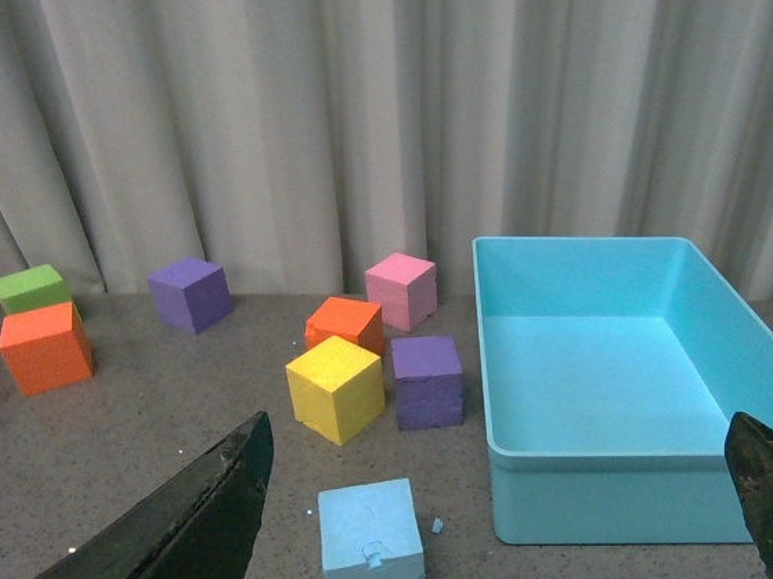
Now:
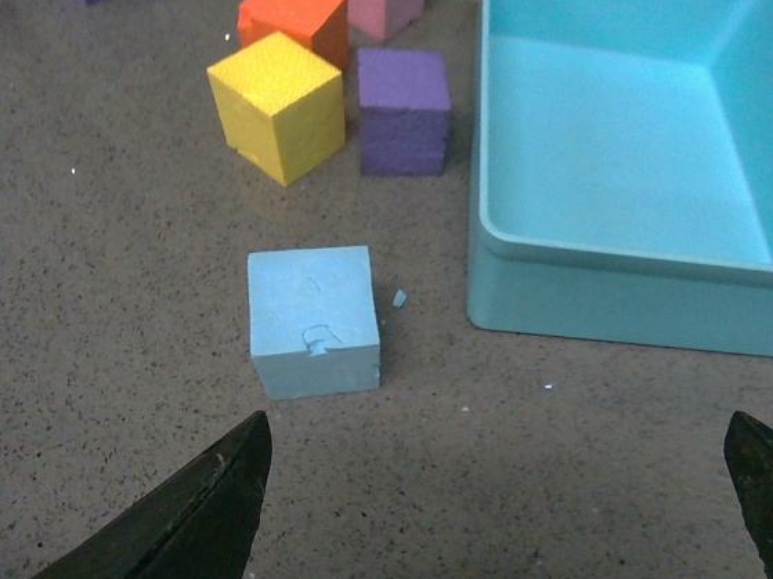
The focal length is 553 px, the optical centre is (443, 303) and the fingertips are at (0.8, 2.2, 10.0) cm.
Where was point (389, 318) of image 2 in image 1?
[430, 543]
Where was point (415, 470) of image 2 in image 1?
out of view
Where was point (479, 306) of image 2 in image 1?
[503, 522]
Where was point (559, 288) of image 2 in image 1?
[561, 493]
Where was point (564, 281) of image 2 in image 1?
[563, 486]
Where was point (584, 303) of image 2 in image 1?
[591, 507]
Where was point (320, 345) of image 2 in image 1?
[376, 557]
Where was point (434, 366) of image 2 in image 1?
out of view
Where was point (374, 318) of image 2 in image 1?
[417, 532]
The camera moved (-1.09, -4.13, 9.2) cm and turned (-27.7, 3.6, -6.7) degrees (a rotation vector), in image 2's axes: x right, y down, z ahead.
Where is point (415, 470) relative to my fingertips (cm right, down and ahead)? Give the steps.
Same point in image 1: out of view, so can't triangulate
Estimated depth ≈ 28.1 cm
Right of the camera = (x - centre x) * depth / focal length = (415 - 443) * 28.1 / 553 = -1.4 cm
Down from the camera = (y - centre y) * depth / focal length = (470 - 303) * 28.1 / 553 = 8.5 cm
Offset = (right, down, depth) - fingertips = (-1.4, 8.5, 28.1) - (0.8, 2.2, 10.0) = (-2.2, 6.3, 18.1) cm
Would the fingertips close on that exact spot? no
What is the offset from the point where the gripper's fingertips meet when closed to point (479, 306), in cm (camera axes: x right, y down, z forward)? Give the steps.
Same point in image 1: (503, 522)
Lens distortion: small
Without the rotation = (503, 522) rotated by (27.7, -3.6, 6.7) degrees = (456, 247)
Parallax in y = 247 - 306 = -59 px
Pixels from centre = 247 - 303 = -56 px
Depth = (focal length * move down - pixels from centre * move ahead) / parallax = (553 * (-4.13) - (-56) * 9.2) / (-59) = (-2283.89 - (-515.2)) / (-59) = -1768.69 / (-59) = 30.0 cm
Right of the camera = (x - centre x) * depth / focal length = (479 - 443) * 30.0 / 553 = 2.0 cm
Down from the camera = (y - centre y) * depth / focal length = (306 - 303) * 30.0 / 553 = 0.2 cm
Offset = (right, down, depth) - fingertips = (2.0, 0.2, 30.0) - (0.8, 2.2, 10.0) = (1.2, -2.0, 20.0) cm
Would the fingertips close on that exact spot? no
